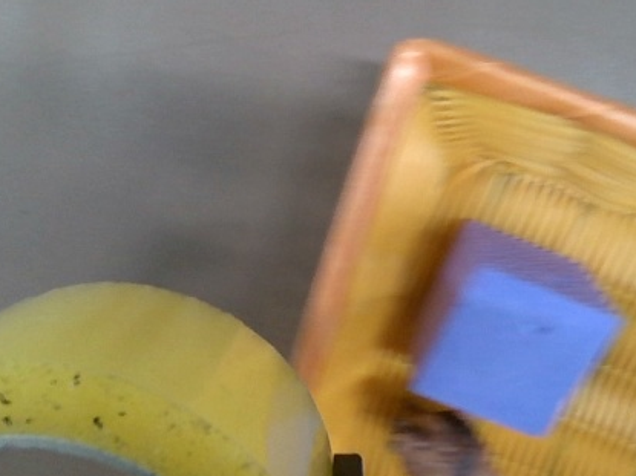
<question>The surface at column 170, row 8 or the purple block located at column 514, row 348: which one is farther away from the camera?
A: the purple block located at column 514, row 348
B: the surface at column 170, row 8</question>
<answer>B</answer>
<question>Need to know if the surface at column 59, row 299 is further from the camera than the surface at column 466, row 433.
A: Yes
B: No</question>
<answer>B</answer>
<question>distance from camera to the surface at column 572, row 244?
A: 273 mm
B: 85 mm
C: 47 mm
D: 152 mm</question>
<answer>A</answer>
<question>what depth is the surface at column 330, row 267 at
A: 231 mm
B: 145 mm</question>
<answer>A</answer>
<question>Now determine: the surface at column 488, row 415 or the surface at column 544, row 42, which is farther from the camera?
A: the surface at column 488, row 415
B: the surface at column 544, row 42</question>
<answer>B</answer>
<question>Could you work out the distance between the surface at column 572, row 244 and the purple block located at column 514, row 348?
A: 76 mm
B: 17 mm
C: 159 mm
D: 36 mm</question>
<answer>A</answer>
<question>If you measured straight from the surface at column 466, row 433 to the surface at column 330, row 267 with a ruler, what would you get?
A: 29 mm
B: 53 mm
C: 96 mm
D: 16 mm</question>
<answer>C</answer>
